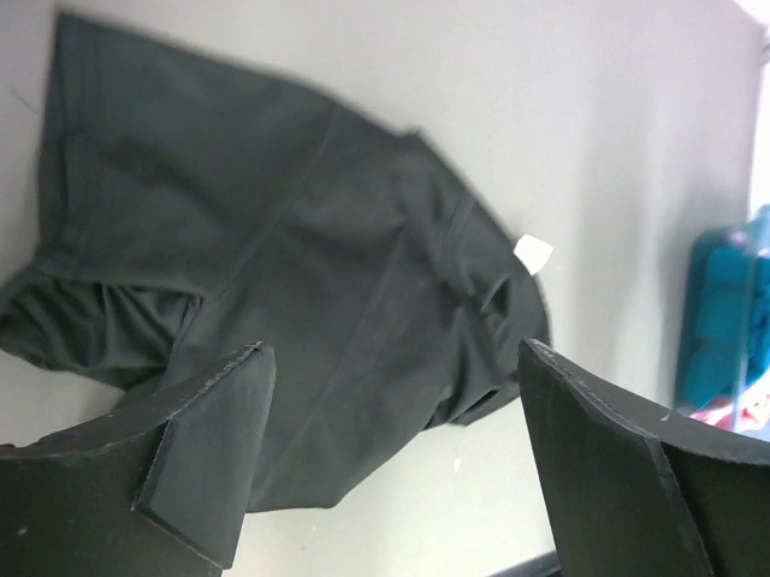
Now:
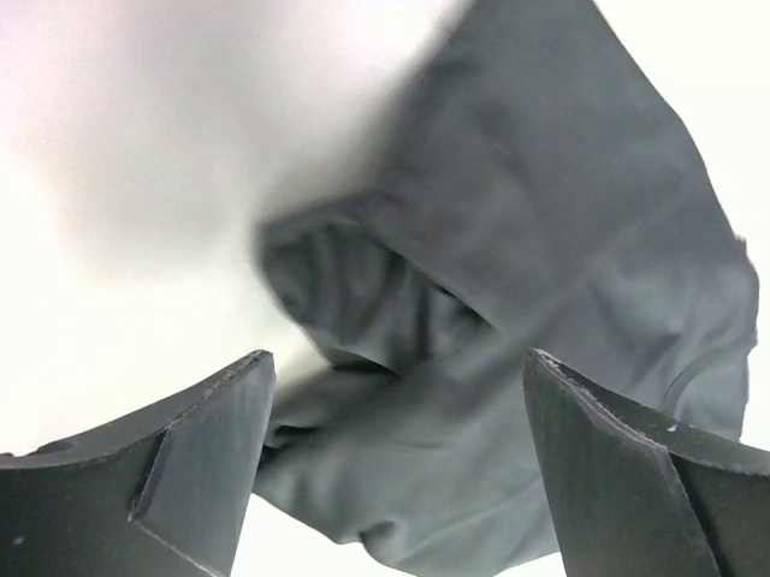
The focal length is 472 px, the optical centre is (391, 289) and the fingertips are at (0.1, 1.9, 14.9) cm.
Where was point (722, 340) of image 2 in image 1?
[448, 209]
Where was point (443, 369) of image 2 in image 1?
[181, 343]
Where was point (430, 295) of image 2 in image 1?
[135, 298]
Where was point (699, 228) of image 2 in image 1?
[361, 143]
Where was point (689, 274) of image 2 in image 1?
[372, 177]
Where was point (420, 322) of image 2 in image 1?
[149, 321]
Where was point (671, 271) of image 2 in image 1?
[355, 182]
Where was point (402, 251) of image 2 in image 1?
[89, 279]
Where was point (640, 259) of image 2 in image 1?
[321, 188]
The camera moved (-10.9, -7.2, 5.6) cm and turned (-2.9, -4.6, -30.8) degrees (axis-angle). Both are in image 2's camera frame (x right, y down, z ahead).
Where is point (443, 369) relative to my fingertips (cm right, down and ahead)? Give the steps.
Same point in image 1: (181, 343)
Lens distortion: small
Without the rotation = (181, 343) rotated by (2.9, 4.6, 30.8) degrees = (231, 217)
Parallax in x = 231 − 443 = -212 px
Pixels from centre = 231 − 391 = -160 px
Depth = (focal length × move right − pixels from centre × move ahead) / parallax = (472 × (-10.9) − (-160) × 5.6) / (-212) = (-5144.8 − (-896)) / (-212) = -4248.8 / (-212) = 20.0 cm
Right of the camera = (x − centre x) × depth / focal length = (443 − 391) × 20.0 / 472 = 2.2 cm
Down from the camera = (y − centre y) × depth / focal length = (369 − 289) × 20.0 / 472 = 3.4 cm
Offset = (right, down, depth) − fingertips = (2.2, 3.4, 20.0) − (0.1, 1.9, 14.9) = (2.1, 1.5, 5.1) cm
Between the fingers? no
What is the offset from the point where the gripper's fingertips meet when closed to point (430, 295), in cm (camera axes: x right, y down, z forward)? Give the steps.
Same point in image 1: (135, 298)
Lens distortion: small
Without the rotation = (135, 298) rotated by (2.9, 4.6, 30.8) degrees = (215, 157)
Parallax in x = 215 − 430 = -215 px
Pixels from centre = 215 − 391 = -176 px
Depth = (focal length × move right − pixels from centre × move ahead) / parallax = (472 × (-10.9) − (-176) × 5.6) / (-215) = (-5144.8 − (-985.6)) / (-215) = -4159.2 / (-215) = 19.3 cm
Right of the camera = (x − centre x) × depth / focal length = (430 − 391) × 19.3 / 472 = 1.6 cm
Down from the camera = (y − centre y) × depth / focal length = (295 − 289) × 19.3 / 472 = 0.2 cm
Offset = (right, down, depth) − fingertips = (1.6, 0.2, 19.3) − (0.1, 1.9, 14.9) = (1.5, -1.7, 4.4) cm
Between the fingers? no
